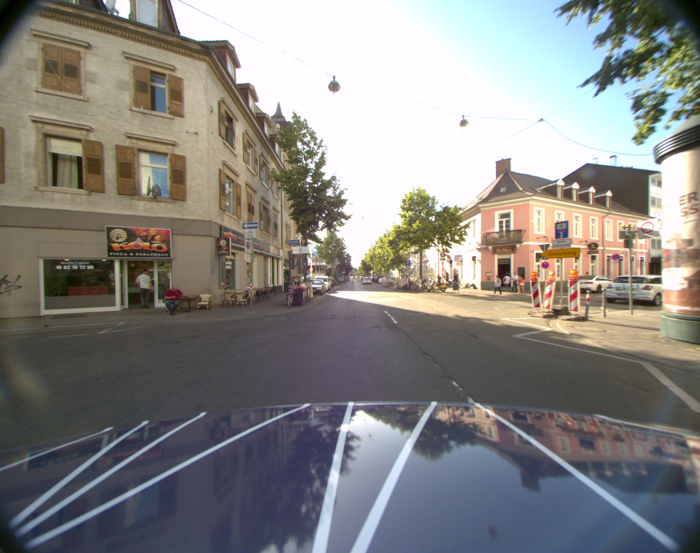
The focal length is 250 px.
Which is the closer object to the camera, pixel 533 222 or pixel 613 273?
pixel 533 222

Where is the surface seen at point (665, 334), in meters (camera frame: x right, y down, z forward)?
(6.89, 1.22, 5.39)

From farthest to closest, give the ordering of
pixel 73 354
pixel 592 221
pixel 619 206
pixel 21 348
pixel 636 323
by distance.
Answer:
pixel 619 206 > pixel 592 221 > pixel 636 323 > pixel 21 348 > pixel 73 354

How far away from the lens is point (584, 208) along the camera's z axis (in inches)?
951

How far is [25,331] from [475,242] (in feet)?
97.1

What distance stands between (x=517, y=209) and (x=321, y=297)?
19.1 metres

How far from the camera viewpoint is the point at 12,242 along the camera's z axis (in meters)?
9.16

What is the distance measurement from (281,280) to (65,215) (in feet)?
49.1

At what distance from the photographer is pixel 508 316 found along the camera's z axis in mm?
9601

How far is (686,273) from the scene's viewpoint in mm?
5071

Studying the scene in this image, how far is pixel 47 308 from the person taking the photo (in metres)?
9.63

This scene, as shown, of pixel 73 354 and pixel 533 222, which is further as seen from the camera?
pixel 533 222

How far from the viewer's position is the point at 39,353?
5.95m

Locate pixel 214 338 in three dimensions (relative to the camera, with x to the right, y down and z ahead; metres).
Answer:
(-3.98, 1.72, 7.12)

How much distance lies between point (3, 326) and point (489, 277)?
29821mm

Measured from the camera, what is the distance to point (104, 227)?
10.1 m

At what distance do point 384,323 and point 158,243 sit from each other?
33.8 feet

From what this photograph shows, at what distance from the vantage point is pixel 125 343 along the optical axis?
6840 millimetres

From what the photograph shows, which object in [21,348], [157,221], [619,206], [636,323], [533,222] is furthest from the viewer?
[619,206]

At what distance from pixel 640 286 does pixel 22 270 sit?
86.8 feet

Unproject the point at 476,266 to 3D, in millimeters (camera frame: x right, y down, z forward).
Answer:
(12937, -1362, 25465)

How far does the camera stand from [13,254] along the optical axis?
918 centimetres

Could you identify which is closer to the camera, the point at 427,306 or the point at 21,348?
the point at 21,348
